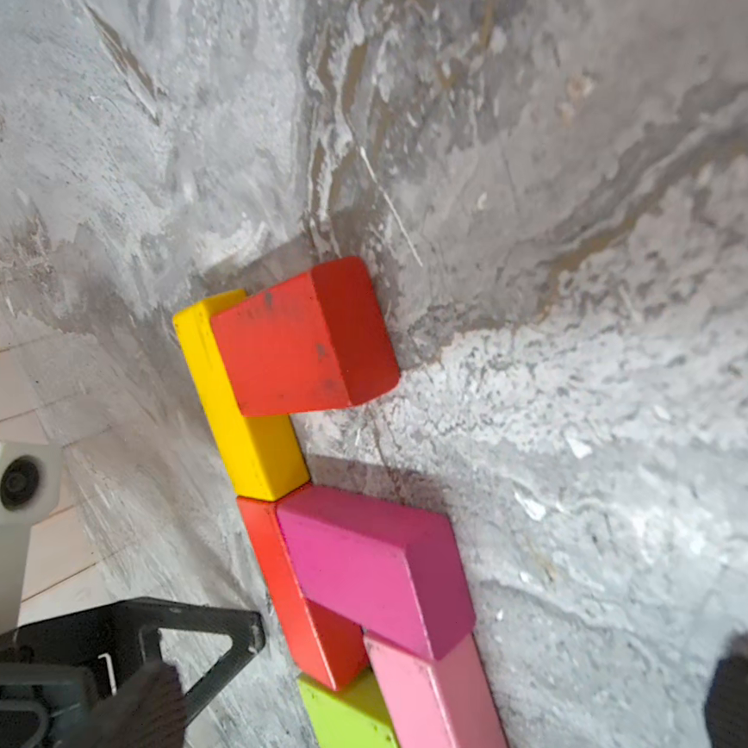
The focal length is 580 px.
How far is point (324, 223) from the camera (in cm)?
13.7
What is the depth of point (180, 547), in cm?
33.2
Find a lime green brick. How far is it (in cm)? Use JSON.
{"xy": [348, 716], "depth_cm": 18.7}
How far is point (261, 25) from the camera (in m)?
0.13
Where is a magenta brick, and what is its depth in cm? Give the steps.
Location: (371, 551)
Edge pixels: (360, 625), (391, 502)
Span in the image = √((391 − 360)² + (625 − 502)²) = 127 px
True span ≈ 3.3 cm
Depth = focal length × true span / span in the image = 580 × 3.3 / 127 = 15.1 cm
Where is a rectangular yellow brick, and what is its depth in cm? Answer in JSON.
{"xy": [268, 472], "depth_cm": 17.7}
